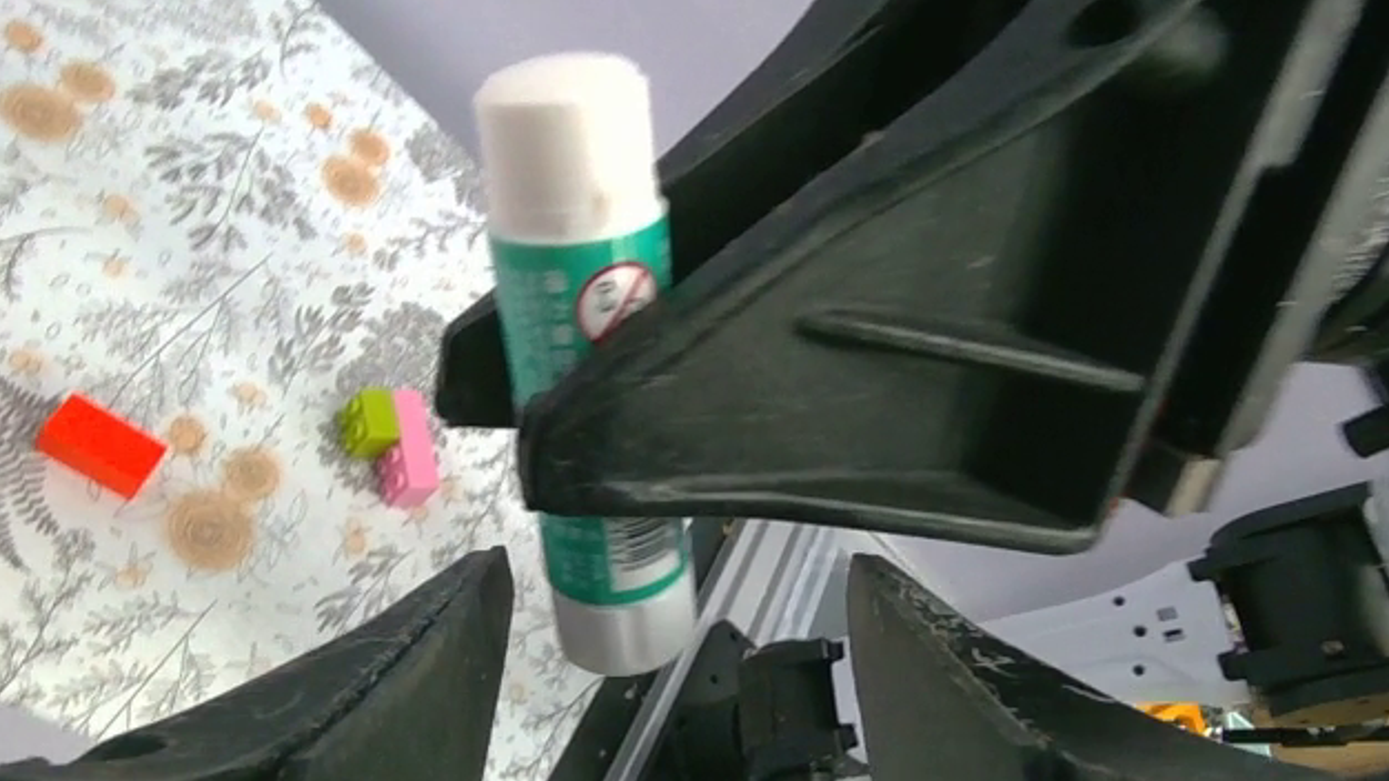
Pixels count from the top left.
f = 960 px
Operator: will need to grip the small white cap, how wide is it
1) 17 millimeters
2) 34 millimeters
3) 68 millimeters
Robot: 1)
